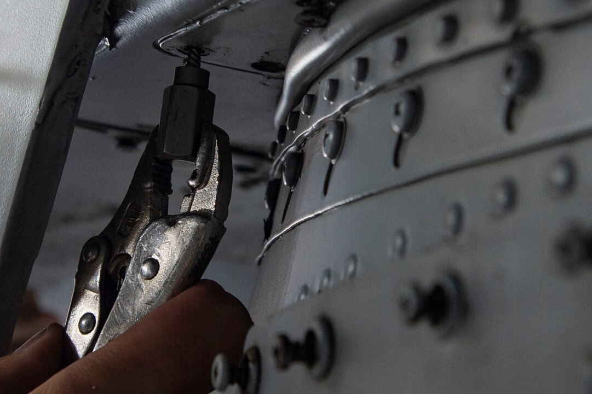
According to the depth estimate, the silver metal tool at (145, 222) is 0.455 m from the camera.
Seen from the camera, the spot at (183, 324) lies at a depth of 0.394 m.
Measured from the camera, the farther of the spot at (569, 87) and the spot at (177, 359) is the spot at (177, 359).
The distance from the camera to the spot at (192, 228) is 0.419 m.
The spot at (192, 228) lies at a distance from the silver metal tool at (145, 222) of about 0.039 m.
